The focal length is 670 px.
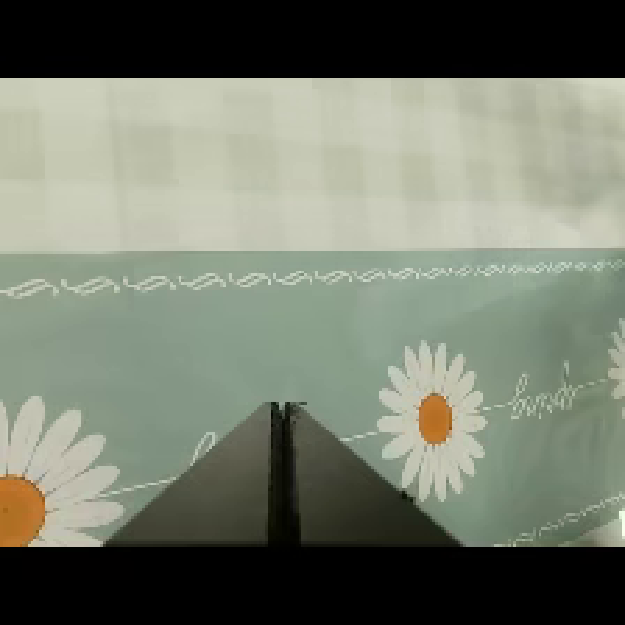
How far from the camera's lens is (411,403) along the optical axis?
507 millimetres

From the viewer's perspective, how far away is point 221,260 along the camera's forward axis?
0.43 metres

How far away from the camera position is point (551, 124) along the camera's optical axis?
66.1cm

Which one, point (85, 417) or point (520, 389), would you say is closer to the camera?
point (85, 417)

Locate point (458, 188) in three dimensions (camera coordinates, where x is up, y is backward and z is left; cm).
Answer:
(11.5, -57.0, -14.2)

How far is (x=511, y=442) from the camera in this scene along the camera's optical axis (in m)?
0.57

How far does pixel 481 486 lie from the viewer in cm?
54.0

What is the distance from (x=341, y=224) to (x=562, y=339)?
0.27 meters

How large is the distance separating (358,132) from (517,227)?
19.4 centimetres

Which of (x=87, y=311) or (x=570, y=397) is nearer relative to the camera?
(x=87, y=311)

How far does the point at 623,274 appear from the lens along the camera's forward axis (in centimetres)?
71.0

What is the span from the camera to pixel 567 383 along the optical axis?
2.052 ft

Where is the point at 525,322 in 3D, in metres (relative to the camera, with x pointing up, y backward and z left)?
(0.001, -0.601, -0.210)

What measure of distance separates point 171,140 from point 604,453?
1.646ft

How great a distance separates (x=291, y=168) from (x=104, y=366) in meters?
0.19

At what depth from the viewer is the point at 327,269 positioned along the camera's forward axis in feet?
1.56

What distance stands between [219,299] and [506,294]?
0.948 ft

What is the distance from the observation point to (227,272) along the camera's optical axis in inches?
16.85

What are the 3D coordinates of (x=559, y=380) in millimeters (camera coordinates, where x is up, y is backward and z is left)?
(-53, -619, -247)

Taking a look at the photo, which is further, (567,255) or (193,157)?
(567,255)

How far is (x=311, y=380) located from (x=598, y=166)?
1.465 feet
